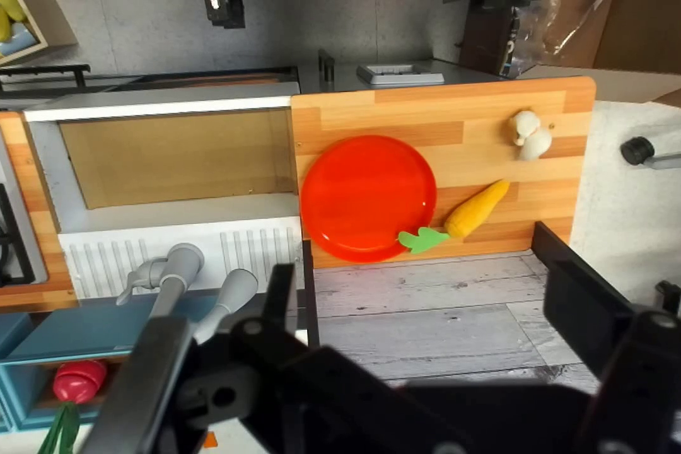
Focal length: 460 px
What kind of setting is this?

A toy or mock kitchen

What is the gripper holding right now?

Nothing

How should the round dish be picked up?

Grip it gently by the rim

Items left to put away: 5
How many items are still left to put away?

There are 5 items left to put away.

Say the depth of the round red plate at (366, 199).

637 millimetres

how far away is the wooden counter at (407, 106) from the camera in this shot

592 millimetres

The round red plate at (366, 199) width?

188 millimetres

